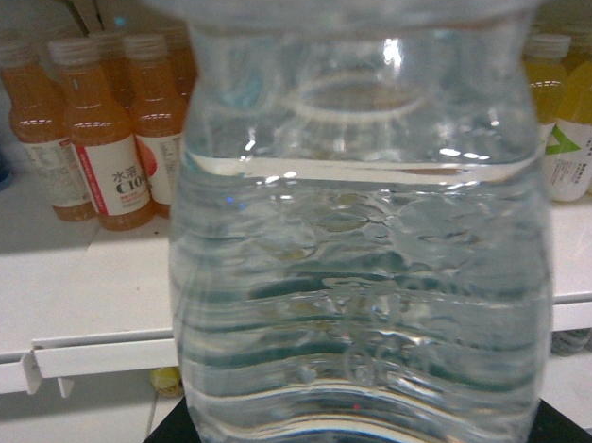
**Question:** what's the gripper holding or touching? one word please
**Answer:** bottle

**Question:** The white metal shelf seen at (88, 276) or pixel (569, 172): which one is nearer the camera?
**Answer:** The white metal shelf seen at (88, 276)

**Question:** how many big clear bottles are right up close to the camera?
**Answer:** just one

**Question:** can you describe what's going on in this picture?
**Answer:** a large clear bottle of water fills the middle of the view, very close to the camera. behind it are white shelves with orange drinks on the left and yellow ones on the right. dark gripper tips are just visible at the bottom edge.

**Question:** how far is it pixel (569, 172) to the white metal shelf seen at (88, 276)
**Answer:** Approx. 21.3 in

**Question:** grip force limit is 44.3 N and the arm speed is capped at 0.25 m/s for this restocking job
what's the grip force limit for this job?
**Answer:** the grip force limit is 44.3 N.

